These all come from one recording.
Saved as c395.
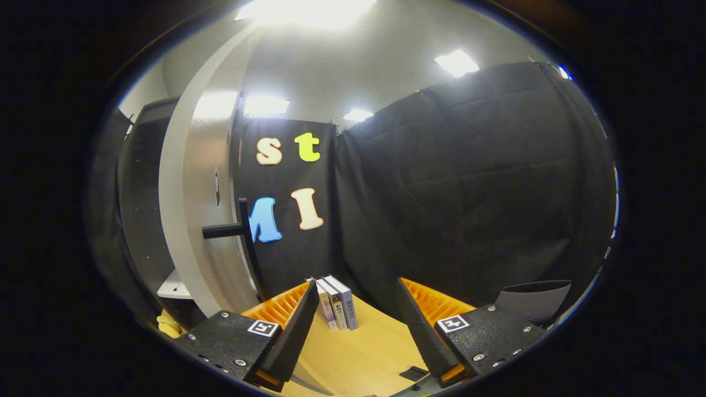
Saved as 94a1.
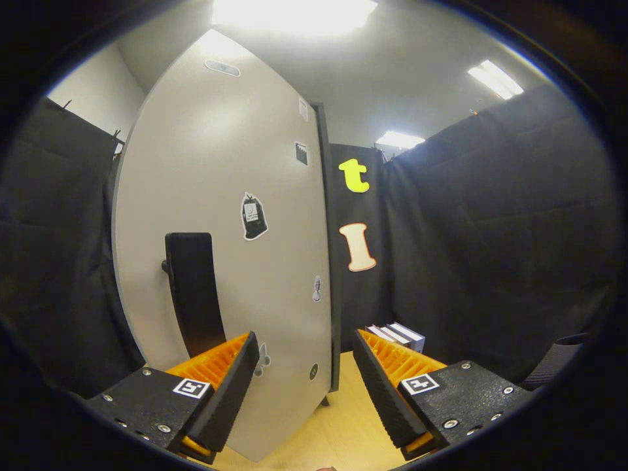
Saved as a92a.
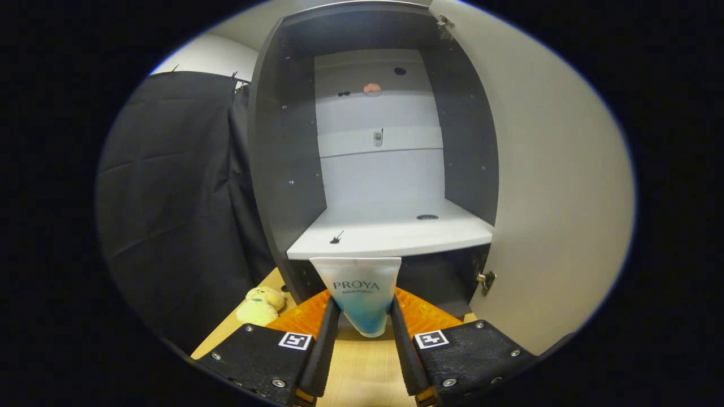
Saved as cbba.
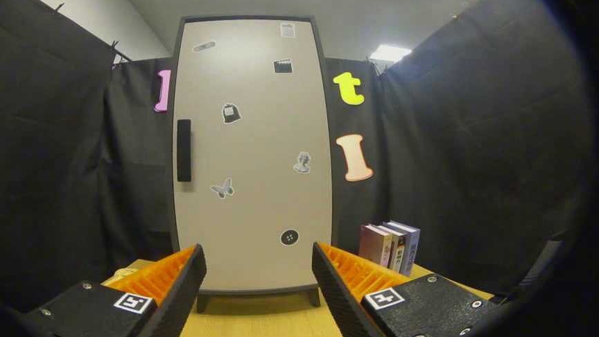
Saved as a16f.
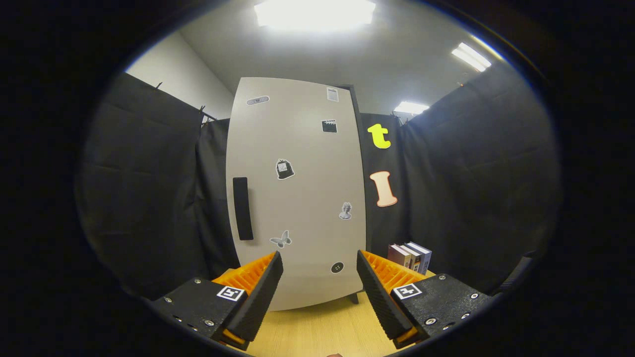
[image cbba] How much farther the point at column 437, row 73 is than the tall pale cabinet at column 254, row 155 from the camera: 55.5 cm.
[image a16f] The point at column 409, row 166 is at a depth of 136.6 cm.
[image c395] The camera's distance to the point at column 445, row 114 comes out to 69.4 cm.
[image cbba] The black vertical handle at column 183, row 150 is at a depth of 42.1 cm.
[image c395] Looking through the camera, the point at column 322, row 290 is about 55.6 cm away.
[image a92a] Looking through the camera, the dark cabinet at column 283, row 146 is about 28.7 cm away.
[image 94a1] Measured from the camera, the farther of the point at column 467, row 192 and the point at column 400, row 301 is the point at column 400, row 301.
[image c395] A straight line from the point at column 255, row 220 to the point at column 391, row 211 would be 95.4 cm long.
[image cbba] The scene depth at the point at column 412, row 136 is 132.5 cm.
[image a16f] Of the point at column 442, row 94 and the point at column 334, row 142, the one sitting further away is the point at column 442, row 94.
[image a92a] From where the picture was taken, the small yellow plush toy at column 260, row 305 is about 31.6 cm away.
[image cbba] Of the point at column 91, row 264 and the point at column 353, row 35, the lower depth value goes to the point at column 91, row 264.
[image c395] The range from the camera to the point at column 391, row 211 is 110.0 cm.
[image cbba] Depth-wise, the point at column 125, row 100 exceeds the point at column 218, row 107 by 58.4 cm.
